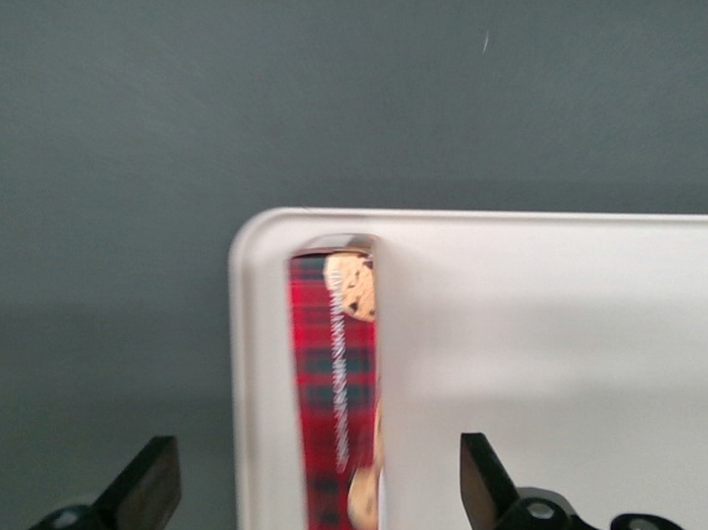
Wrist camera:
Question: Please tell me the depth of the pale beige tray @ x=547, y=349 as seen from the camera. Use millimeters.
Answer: About 286 mm.

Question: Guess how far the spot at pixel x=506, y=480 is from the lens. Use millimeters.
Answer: About 115 mm.

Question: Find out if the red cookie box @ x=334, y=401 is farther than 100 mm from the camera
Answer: Yes.

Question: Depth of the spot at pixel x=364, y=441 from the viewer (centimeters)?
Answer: About 20.5 cm.

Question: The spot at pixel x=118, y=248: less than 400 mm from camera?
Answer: Yes.

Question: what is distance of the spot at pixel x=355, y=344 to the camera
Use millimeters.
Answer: About 198 mm.

